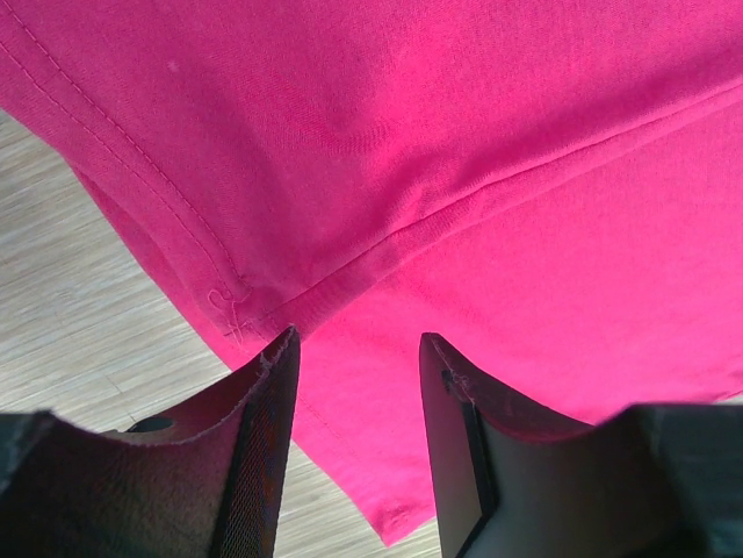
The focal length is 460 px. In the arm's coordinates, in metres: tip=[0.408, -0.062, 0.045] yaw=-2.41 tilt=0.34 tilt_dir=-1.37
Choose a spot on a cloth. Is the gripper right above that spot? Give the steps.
Cloth: pixel (504, 177)
Where the gripper would land: (351, 294)
Offset right in the image ~ 0.054 m
Offset up in the image ~ 0.042 m
Image right, in the arm's axes = (cos(yaw), sin(yaw)) = (cos(-2.41), sin(-2.41)) = (-0.744, -0.668)
Image up, in the arm's axes = (-sin(yaw), cos(yaw)) = (0.668, -0.744)
Move = offset right * image right + offset up * image up = 0.054 * (-0.744, -0.668) + 0.042 * (0.668, -0.744) = (-0.012, -0.067) m
New position = tip + move = (0.408, -0.062) + (-0.012, -0.067) = (0.396, -0.129) m
Length of the move = sqrt((-0.012)**2 + (-0.067)**2) = 0.068 m
Lined up (within 0.02 m)? 0.068 >= 0.02, so no
